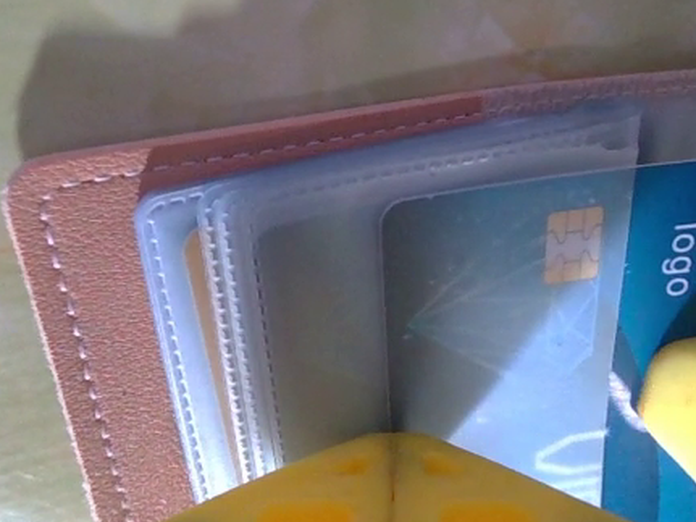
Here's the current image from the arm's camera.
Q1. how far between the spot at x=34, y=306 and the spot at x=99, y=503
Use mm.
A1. 30

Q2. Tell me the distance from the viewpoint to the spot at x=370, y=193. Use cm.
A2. 7.7

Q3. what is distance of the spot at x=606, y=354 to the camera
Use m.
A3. 0.098

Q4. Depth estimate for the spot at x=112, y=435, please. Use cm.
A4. 8.3

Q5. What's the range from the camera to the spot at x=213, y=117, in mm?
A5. 74

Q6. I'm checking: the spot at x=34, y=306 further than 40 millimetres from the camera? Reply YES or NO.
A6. YES

